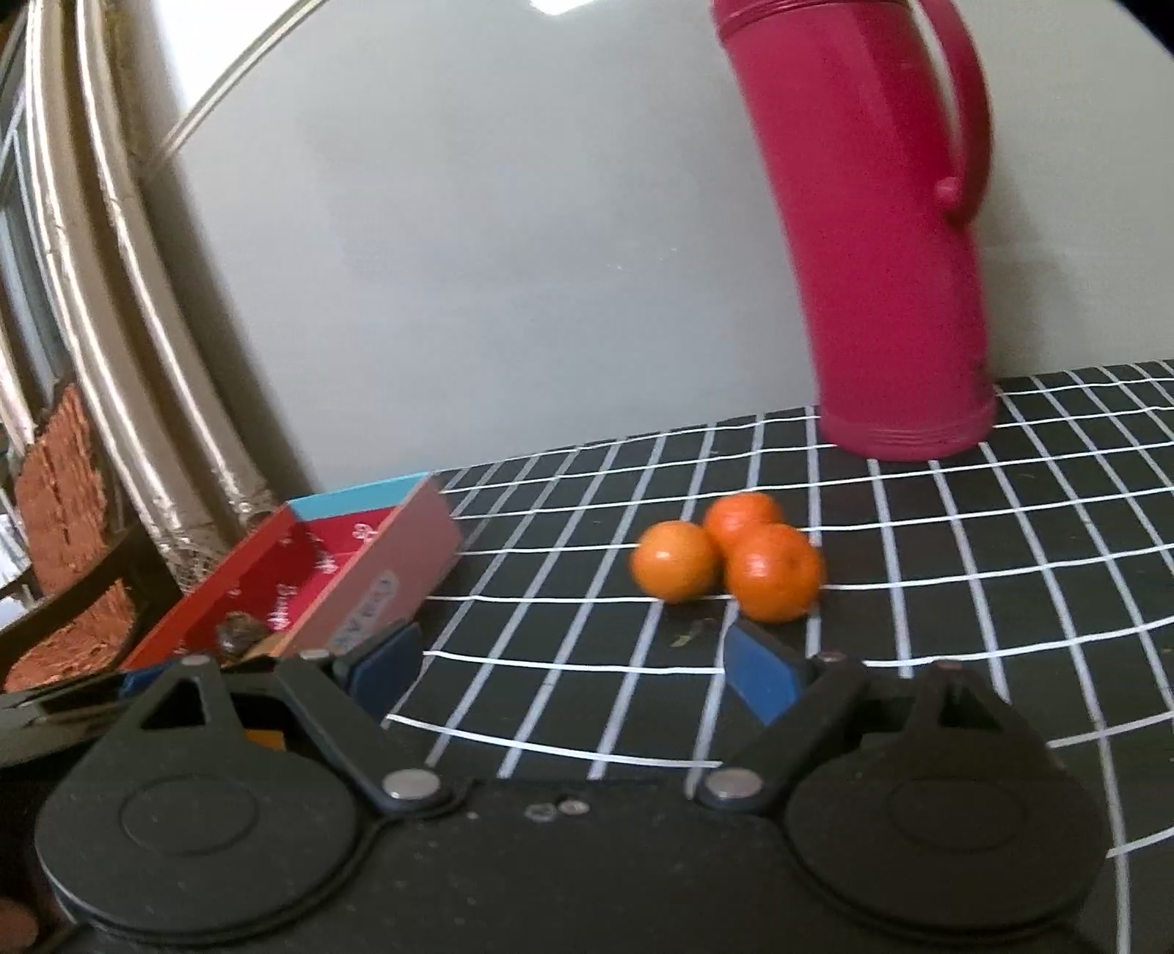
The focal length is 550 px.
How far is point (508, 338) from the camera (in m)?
0.49
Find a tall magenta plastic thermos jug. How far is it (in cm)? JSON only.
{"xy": [874, 194], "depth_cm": 22.0}
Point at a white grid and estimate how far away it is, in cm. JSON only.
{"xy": [955, 518], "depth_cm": 22.9}
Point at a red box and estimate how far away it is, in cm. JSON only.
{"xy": [340, 597], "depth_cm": 27.0}
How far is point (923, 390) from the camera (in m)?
0.26
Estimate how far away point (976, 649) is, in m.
0.17
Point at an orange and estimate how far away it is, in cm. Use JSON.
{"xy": [674, 564], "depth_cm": 24.3}
